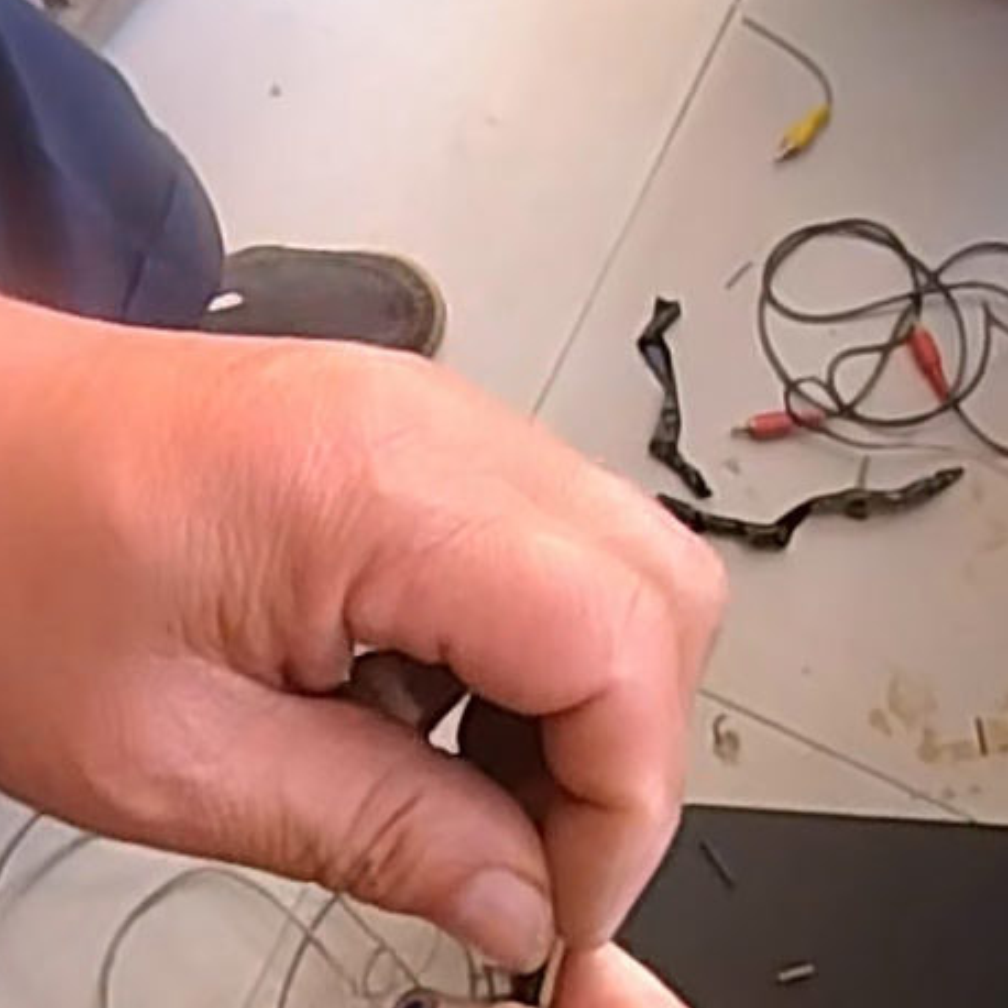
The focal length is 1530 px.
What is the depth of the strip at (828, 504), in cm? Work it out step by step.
Endpoints: (654, 303), (961, 480)
Real size ≈ 17.8 cm
Apparent size = √((961 − 654)² + (480 − 303)²) = 354 px
Distance from the camera = focal length × real size / apparent size = 1530 × 17.8 / 354 = 76.9 cm
